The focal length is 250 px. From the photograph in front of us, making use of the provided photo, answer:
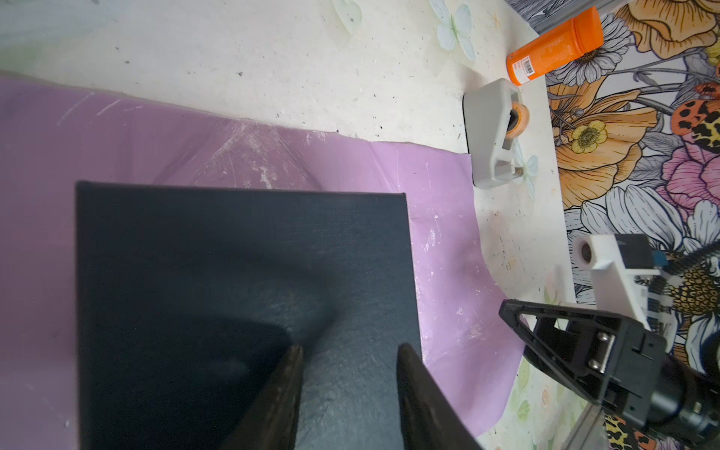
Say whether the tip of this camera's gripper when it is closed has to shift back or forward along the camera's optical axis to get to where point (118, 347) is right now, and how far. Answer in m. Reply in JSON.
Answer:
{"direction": "back", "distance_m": 0.025}

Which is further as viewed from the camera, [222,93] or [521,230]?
[521,230]

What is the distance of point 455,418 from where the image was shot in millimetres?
62

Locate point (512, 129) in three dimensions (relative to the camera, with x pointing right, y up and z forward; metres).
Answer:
(0.193, 0.098, 0.303)

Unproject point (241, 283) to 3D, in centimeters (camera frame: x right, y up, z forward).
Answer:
(-3.8, -2.2, 8.7)

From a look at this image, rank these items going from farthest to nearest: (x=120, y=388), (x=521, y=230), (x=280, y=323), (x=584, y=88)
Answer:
(x=584, y=88) > (x=521, y=230) > (x=280, y=323) > (x=120, y=388)

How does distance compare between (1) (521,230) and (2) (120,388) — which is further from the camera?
(1) (521,230)

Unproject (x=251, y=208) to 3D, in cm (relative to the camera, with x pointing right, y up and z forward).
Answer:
(-3.6, 0.3, 9.2)

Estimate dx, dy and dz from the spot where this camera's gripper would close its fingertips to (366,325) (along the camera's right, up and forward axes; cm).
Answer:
(0.8, 0.4, 2.2)

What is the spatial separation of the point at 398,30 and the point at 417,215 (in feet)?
0.614

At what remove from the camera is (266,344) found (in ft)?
0.293

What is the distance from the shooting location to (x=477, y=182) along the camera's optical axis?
0.322m

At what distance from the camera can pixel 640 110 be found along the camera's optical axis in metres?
0.477

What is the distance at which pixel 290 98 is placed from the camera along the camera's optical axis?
191 millimetres

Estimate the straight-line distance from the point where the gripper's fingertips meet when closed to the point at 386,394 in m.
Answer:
0.039

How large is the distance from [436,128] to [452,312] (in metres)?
0.195

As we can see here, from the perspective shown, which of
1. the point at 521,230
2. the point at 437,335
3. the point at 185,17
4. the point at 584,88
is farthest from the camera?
the point at 584,88

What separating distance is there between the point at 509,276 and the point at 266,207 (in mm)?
375

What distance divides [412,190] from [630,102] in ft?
1.837

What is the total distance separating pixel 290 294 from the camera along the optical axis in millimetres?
97

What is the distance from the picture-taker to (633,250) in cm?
22.6

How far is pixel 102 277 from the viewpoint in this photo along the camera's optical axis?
0.225 ft

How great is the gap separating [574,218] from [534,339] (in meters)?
0.493

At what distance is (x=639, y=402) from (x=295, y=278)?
26.3 centimetres

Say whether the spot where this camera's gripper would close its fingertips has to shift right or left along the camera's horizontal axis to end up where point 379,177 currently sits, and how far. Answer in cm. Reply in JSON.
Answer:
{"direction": "right", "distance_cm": 2.7}

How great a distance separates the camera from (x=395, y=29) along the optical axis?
10.64 inches

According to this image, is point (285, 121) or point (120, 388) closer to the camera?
point (120, 388)
